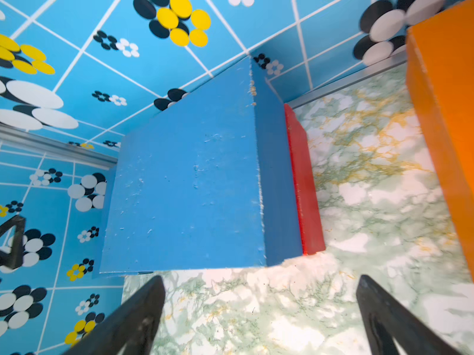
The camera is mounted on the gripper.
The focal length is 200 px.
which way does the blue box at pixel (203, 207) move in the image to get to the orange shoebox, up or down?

up

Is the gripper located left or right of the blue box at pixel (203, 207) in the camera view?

right

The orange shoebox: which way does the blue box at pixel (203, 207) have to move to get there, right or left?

right

